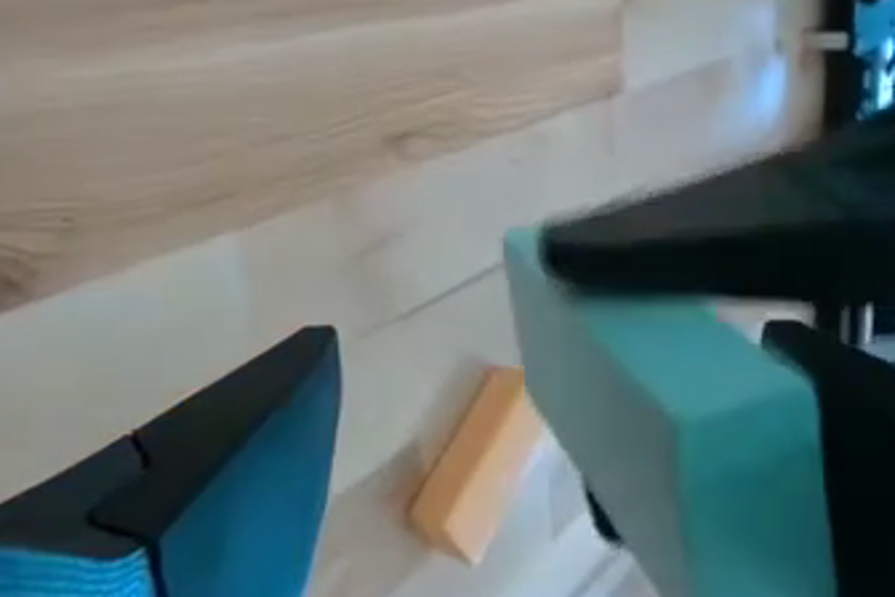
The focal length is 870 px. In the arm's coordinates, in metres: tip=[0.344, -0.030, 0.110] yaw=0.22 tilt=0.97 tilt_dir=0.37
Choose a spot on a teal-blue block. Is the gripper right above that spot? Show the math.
Teal-blue block: at (677, 446)
Spot straight below the gripper: (51, 238)
Error right in the image ≈ -0.018 m, ignoring height (the point only appears right of the landing spot because of the viewpoint)
Error up in the image ≈ 0.004 m
Image right, in the arm's axes = (cos(yaw), sin(yaw)) = (cos(0.22), sin(0.22)) = (0.976, 0.218)
Image up, in the arm's axes = (-sin(yaw), cos(yaw)) = (-0.218, 0.976)
Move = error right * image right + error up * image up = -0.018 * (0.976, 0.218) + 0.004 * (-0.218, 0.976) = (-0.018, 0.000) m
New position = tip + move = (0.344, -0.030) + (-0.018, 0.000) = (0.326, -0.030) m
Length of the move = sqrt((-0.018)^2 + 0.000^2) = 0.018 m
Lined up (within 0.02 m)? 0.018 < 0.02, so yes
